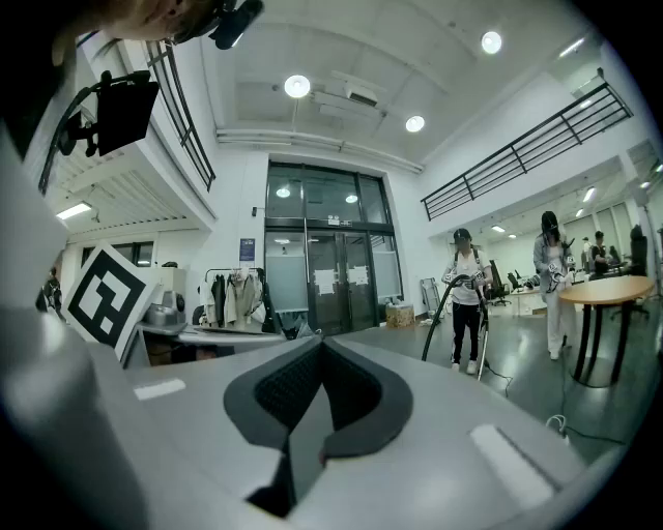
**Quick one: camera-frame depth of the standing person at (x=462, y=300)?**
1.34 m

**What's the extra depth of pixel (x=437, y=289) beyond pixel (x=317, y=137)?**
0.60 m

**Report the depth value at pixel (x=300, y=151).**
3.56 m

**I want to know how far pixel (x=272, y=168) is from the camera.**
3.59 m

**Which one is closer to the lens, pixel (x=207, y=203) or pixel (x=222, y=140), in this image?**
Pixel (x=207, y=203)

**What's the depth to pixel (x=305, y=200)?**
3.67 m

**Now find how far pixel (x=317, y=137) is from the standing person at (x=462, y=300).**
4.31 m

